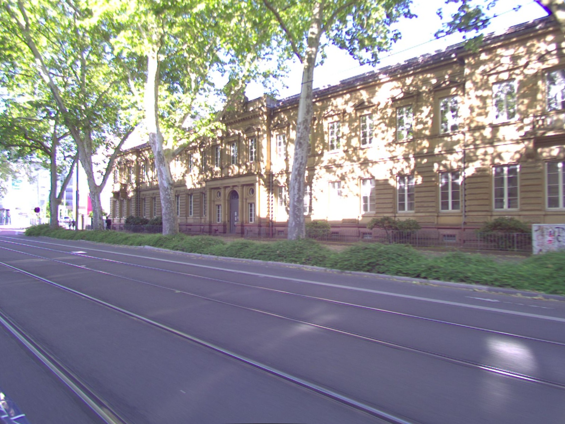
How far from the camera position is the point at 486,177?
1845 cm

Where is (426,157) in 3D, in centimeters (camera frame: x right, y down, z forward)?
(834, -306, 2087)

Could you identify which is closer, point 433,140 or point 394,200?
point 433,140

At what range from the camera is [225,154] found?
31.6 metres

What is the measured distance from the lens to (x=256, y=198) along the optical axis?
28.6 meters

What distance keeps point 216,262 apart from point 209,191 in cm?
2037

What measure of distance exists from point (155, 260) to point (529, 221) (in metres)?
15.7

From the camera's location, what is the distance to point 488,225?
53.5 ft

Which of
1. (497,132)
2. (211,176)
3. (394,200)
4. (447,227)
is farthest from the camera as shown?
(211,176)

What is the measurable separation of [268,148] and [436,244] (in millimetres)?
14700

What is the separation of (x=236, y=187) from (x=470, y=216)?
60.5 ft

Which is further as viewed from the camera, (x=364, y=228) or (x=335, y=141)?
(x=335, y=141)

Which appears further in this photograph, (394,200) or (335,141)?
(335,141)

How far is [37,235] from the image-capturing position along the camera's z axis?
33.0m

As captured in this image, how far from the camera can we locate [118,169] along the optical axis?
4621 centimetres

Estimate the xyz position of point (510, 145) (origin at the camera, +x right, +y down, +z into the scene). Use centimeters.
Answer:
(1122, -319, 1783)

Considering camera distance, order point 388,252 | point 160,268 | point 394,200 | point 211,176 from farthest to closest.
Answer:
point 211,176, point 394,200, point 160,268, point 388,252

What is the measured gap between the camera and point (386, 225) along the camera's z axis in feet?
64.0

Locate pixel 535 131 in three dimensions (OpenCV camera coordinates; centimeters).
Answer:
(1153, -357, 1655)

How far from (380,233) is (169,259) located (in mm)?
13581

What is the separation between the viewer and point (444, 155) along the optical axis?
20.2 m

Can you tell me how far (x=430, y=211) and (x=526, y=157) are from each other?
5195 mm

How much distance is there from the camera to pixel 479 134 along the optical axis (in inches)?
738
